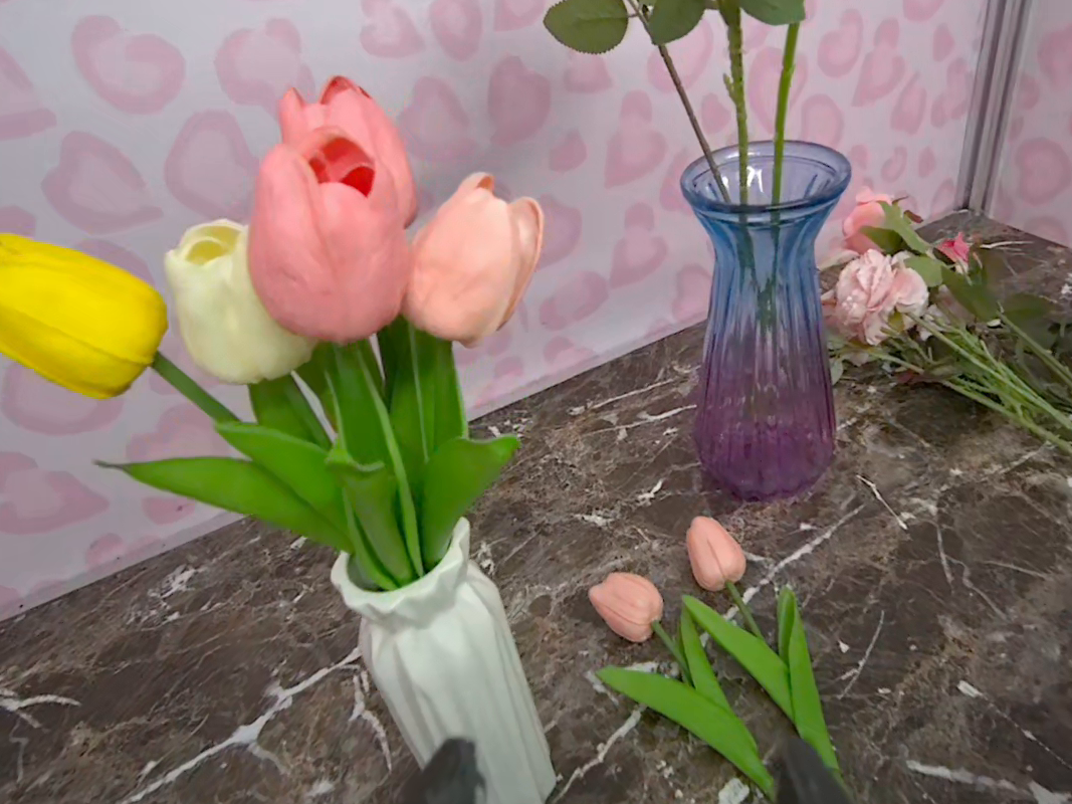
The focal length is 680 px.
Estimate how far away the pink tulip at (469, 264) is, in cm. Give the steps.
Actual span ≈ 3.8 cm
Opposite edges: (434, 335), (502, 200)
Apparent span = √((502 - 434)² + (335 - 200)²) = 151 px
Depth = focal length · actual span / apparent span = 680 · 3.8 / 151 = 17.1 cm
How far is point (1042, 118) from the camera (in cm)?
76.5
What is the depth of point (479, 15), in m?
0.523
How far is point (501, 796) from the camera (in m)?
0.319
